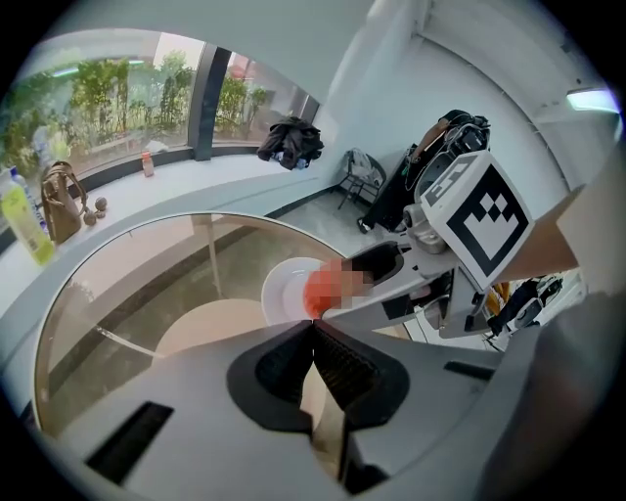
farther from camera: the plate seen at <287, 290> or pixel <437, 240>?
The plate seen at <287, 290> lies farther out.

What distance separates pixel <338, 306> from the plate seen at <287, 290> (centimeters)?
Roughly 9.7 cm in a straight line.

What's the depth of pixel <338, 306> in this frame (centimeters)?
Estimated at 13.6 cm.

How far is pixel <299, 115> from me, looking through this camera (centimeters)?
108.6 cm from the camera.

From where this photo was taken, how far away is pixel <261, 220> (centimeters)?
Maybe 32.8 cm.

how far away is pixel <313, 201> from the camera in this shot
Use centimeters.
It's roughly 168.7 cm from the lens.

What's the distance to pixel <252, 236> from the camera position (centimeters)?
It's about 32.1 cm away.

